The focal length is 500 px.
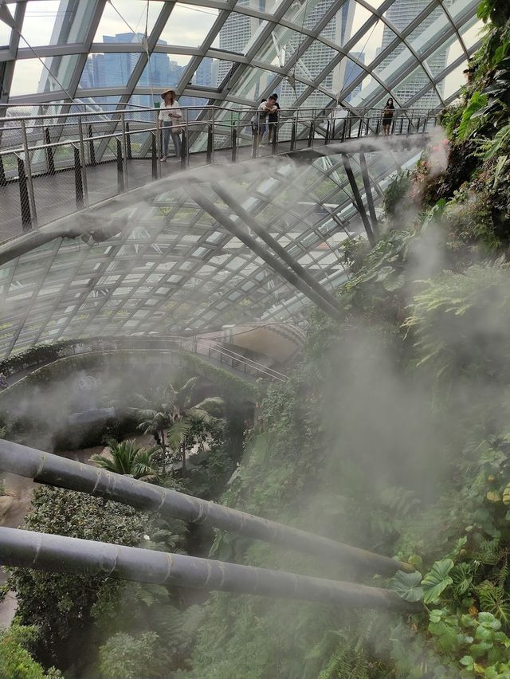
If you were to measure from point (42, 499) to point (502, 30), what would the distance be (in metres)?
15.0

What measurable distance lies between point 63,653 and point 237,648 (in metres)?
5.82

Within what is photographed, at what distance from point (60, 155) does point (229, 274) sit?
1827 centimetres

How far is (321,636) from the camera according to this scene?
8.27 meters

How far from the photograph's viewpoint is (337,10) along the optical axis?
14.7m

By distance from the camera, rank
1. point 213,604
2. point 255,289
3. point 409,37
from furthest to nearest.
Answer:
point 255,289 > point 409,37 > point 213,604

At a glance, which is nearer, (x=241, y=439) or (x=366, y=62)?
(x=366, y=62)

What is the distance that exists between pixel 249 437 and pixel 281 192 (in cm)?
1034

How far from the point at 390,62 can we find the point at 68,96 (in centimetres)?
1199

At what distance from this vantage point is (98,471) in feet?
13.5

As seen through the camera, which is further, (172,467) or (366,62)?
(172,467)

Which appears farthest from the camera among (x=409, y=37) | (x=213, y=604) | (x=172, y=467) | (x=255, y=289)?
(x=255, y=289)

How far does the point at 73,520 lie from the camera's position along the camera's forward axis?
1278cm

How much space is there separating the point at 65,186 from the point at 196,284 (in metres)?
18.3

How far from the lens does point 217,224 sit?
19.5 meters

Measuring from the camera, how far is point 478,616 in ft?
18.7

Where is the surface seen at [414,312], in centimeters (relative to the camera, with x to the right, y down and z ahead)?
(262, -44, 814)

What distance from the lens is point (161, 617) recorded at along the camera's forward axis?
12.9 metres

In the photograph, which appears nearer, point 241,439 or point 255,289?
point 241,439

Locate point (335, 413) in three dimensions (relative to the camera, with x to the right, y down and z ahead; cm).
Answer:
(181, 165, 1114)

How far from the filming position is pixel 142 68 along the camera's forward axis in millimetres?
12344

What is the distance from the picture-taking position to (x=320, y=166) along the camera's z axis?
2011cm

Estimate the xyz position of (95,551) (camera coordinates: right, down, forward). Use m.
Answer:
(-1.20, 1.59, 3.75)
